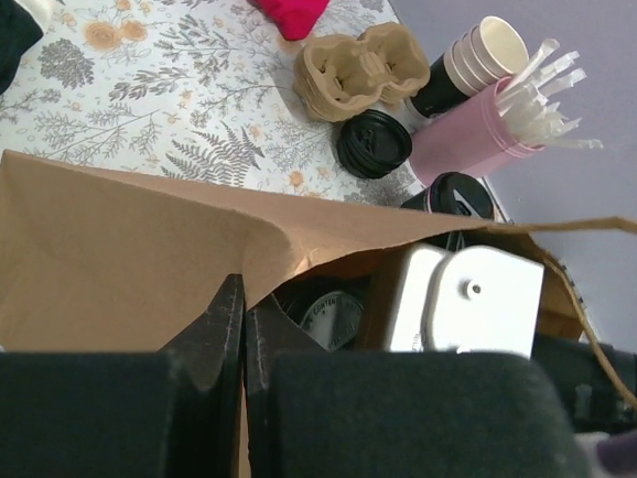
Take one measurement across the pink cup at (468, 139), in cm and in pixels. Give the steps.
True size ≈ 9.9 cm
Edges: (454, 109), (485, 174)
Size in pixels = √((485 - 454)² + (174 - 109)²) = 72 px
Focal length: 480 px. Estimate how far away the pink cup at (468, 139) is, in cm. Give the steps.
Depth = focal length × true size / size in pixels = 480 × 9.9 / 72 = 66.0 cm
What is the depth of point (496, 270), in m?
0.14
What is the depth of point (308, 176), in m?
0.62
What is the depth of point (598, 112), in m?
0.68
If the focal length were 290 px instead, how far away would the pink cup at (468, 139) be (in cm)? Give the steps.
Depth = focal length × true size / size in pixels = 290 × 9.9 / 72 = 39.9 cm
